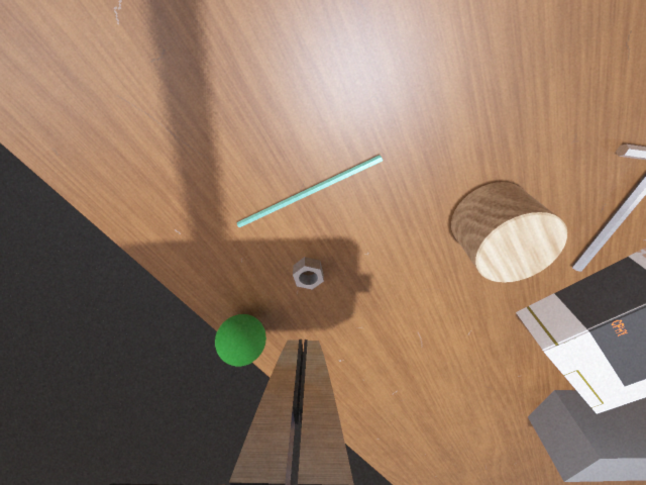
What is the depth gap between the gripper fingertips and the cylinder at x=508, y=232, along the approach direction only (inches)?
Around 1.0 in to go.

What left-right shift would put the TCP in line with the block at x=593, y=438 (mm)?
That's 228 mm right.

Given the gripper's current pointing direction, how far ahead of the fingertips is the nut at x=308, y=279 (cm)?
4.8 cm ahead.

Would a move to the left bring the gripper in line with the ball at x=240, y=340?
Yes.

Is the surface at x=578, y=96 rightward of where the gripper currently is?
Yes.

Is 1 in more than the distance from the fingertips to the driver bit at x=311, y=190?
No.

